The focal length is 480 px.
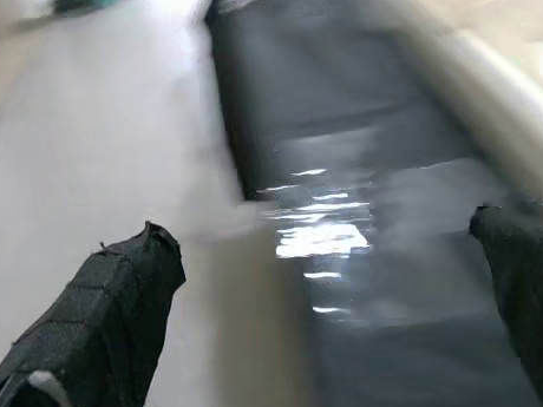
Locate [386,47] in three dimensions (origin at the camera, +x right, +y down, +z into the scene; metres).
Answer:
(0.103, -0.140, 0.417)

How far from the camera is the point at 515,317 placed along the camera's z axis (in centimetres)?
8.6

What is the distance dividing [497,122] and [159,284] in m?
0.25

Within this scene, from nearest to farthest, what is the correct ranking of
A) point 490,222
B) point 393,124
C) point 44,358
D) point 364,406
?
point 44,358 → point 490,222 → point 364,406 → point 393,124

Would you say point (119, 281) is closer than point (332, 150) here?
Yes

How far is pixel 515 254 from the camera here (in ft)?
0.28

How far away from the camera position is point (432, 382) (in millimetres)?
168

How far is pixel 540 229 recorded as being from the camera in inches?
3.28

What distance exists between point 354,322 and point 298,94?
21.9cm

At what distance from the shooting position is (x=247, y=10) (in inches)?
22.43

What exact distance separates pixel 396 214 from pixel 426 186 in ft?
0.10

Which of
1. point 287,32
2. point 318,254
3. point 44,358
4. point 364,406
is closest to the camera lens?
point 44,358

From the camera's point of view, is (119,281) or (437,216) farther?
(437,216)

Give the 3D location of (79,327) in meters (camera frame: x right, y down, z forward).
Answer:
(-0.027, 0.017, 0.069)

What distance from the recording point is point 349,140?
30.4 centimetres

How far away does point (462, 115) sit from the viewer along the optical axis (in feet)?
1.01

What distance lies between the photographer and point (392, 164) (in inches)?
10.94

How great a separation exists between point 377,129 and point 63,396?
277mm

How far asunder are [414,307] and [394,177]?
93 millimetres

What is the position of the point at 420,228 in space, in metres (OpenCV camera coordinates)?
(0.074, 0.012, 0.232)

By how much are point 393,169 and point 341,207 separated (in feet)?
0.15

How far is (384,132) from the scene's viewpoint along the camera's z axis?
0.31 metres

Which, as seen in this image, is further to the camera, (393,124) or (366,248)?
(393,124)
